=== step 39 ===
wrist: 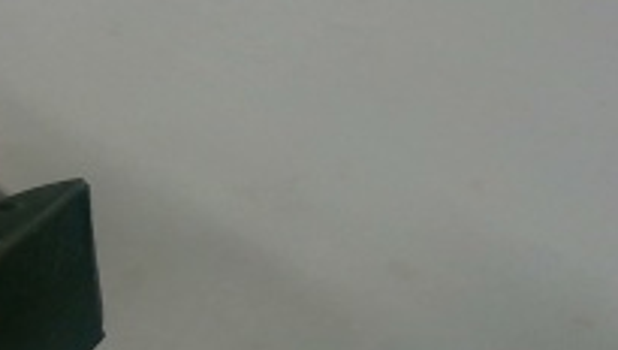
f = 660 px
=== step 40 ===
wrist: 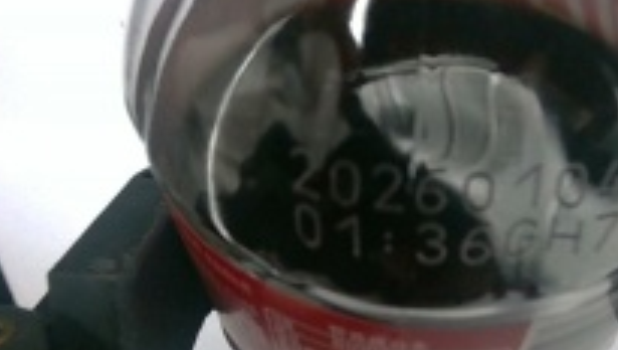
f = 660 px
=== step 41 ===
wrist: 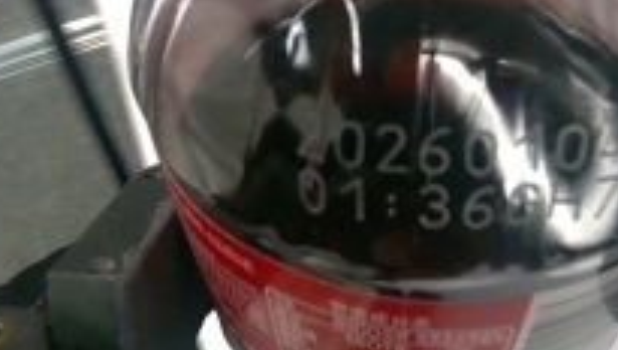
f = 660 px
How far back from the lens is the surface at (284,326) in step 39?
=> 20.5 centimetres
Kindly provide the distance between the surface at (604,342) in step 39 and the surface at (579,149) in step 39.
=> 7.3 centimetres
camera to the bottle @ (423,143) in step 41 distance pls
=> 5.9 centimetres
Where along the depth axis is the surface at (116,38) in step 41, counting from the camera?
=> 31.2 centimetres
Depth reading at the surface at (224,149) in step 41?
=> 6.5 centimetres
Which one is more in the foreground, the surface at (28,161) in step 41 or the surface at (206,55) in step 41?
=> The surface at (206,55) in step 41
